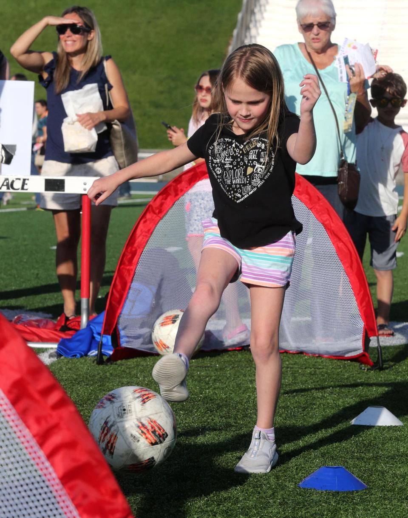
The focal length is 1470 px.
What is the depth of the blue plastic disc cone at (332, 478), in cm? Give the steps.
Opposite edges: (298, 485), (366, 485)
True span ≈ 26.2 cm
Span in pixels = 366 − 298 = 68 px
Distance = focal length × true span ÷ span in pixels = 1470 × 26.2 ÷ 68 = 566.4 cm
